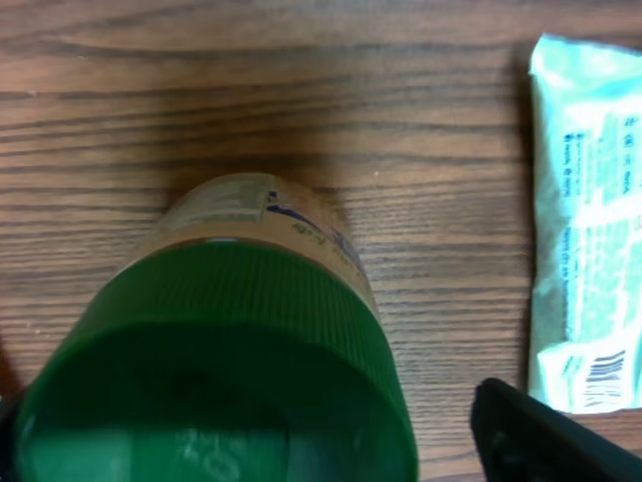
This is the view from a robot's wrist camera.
The breadth of the barcode at column 603, row 383 is about 11 mm.
As the crow flies, the barcode at column 603, row 383 to the teal foil packet at column 621, row 113 is 90 mm.
